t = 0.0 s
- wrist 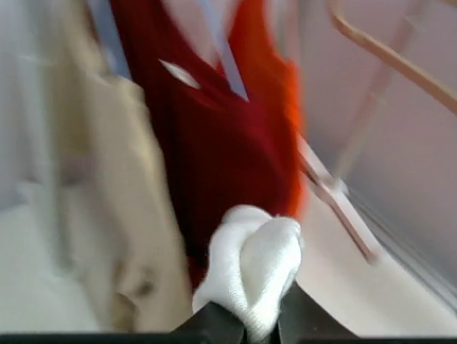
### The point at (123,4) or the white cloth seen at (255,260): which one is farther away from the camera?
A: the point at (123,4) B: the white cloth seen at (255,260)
A

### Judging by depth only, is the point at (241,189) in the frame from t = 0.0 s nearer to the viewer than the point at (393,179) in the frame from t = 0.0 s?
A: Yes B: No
A

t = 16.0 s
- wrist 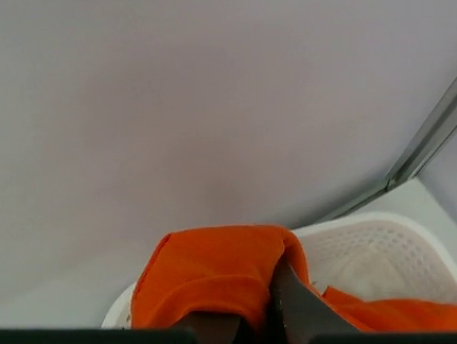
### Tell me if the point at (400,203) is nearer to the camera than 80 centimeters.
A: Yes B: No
A

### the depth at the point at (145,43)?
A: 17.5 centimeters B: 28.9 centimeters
A

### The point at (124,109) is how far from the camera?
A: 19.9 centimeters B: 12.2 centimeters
A

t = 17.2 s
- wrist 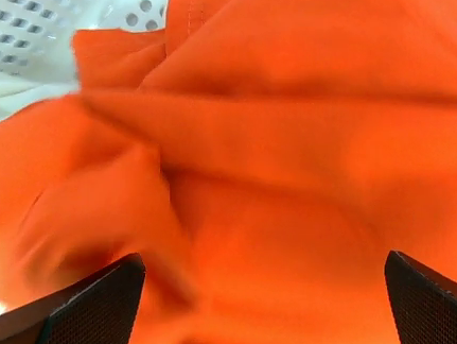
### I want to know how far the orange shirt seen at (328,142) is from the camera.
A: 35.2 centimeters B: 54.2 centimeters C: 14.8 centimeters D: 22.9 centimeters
C

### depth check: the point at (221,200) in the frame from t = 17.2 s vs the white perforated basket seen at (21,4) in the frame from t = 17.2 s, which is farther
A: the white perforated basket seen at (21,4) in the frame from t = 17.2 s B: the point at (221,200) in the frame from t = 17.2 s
A

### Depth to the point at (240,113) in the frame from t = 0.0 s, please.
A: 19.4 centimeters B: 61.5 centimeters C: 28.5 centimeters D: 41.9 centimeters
D

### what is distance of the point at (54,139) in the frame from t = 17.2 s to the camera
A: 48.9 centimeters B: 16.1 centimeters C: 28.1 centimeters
B

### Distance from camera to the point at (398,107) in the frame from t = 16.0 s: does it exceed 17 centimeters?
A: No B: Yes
B

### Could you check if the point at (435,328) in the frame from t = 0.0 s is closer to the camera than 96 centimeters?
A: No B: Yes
B

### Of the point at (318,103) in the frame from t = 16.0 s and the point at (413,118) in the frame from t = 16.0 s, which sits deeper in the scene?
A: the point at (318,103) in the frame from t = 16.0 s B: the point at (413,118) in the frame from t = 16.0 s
B

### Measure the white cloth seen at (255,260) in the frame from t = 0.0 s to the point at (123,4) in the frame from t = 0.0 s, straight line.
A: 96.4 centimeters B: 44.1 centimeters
B

